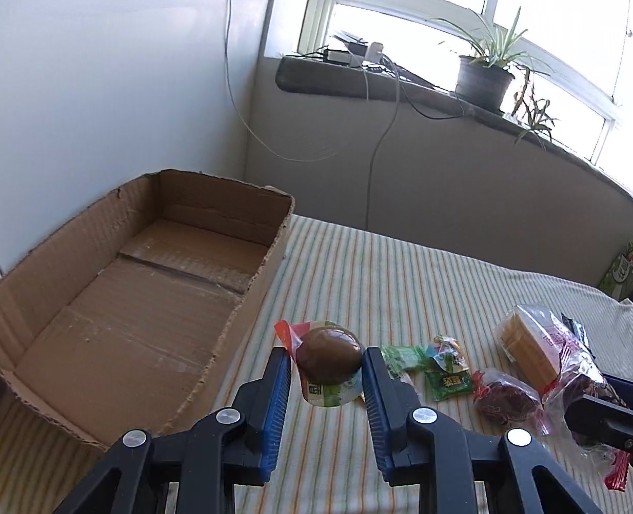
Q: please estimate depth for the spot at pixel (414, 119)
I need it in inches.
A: Around 23.5 in.
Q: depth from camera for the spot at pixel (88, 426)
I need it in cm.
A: The depth is 13.3 cm.
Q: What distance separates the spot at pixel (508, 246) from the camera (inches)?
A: It's about 28.4 in away.
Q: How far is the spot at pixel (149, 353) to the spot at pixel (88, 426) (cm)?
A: Around 6.9 cm.
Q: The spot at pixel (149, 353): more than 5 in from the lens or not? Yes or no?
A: yes
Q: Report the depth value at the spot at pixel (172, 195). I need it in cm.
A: Depth: 31.4 cm.
